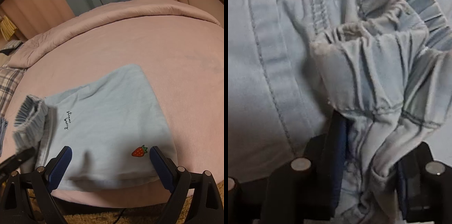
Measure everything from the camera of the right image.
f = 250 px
[request] What's the depth to the gathered elastic waistband near 391,51?
A. 14.6 cm
B. 9.3 cm
[reply] B.
[request] What's the depth to the point at 354,83?
A. 2.9 cm
B. 9.7 cm
C. 5.3 cm
[reply] B.
[request] What's the depth to the point at 244,141?
A. 13.0 cm
B. 23.3 cm
[reply] A.
